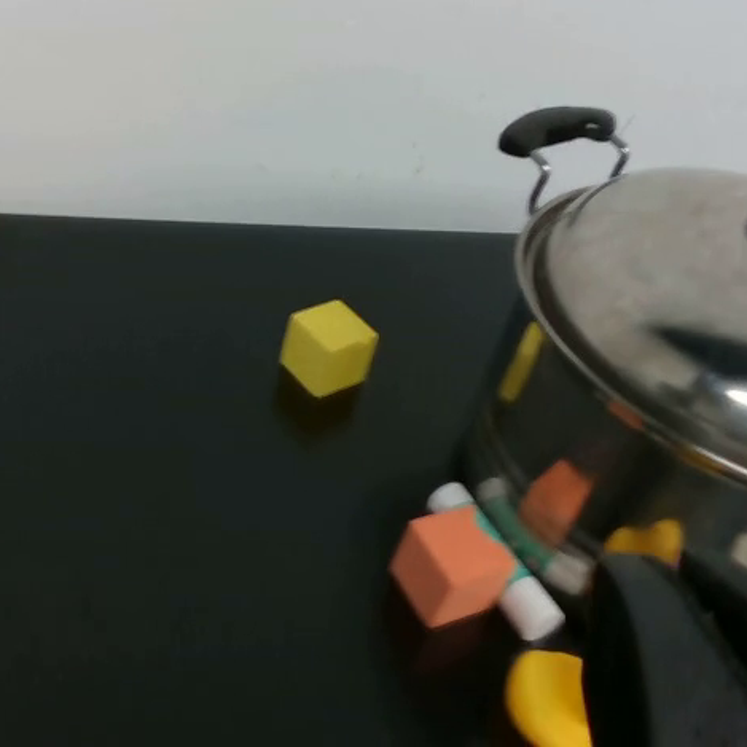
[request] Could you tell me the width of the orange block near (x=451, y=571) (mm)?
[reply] 48 mm
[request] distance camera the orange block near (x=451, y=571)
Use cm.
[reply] 42.2 cm
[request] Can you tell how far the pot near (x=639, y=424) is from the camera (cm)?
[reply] 38.6 cm
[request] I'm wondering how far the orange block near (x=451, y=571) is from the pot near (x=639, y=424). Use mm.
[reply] 102 mm
